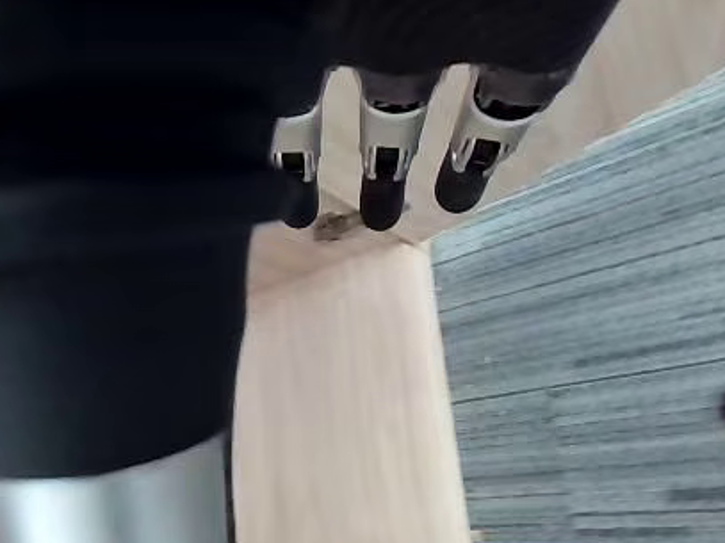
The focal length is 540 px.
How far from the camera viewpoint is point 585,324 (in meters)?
0.608

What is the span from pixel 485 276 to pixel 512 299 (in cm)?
4.5

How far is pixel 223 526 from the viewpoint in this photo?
0.219ft

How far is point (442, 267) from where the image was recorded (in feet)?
2.324

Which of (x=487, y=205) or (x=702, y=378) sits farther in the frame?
(x=487, y=205)

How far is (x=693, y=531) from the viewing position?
511 mm

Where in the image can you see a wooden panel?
[350, 486]

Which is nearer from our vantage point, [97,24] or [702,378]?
[97,24]

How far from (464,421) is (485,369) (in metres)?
0.068

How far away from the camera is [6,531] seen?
0.055m

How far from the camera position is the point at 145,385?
2.32 inches

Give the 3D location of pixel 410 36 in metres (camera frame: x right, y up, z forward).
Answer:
(0.006, 0.033, 0.083)

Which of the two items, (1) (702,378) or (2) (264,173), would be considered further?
(1) (702,378)

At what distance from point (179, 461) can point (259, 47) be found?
1.91 inches

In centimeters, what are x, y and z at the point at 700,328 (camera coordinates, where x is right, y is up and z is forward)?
(32.4, -5.8, 55.3)

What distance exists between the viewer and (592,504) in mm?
557

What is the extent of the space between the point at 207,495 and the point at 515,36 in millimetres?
80

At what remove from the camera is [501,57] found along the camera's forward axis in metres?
0.093
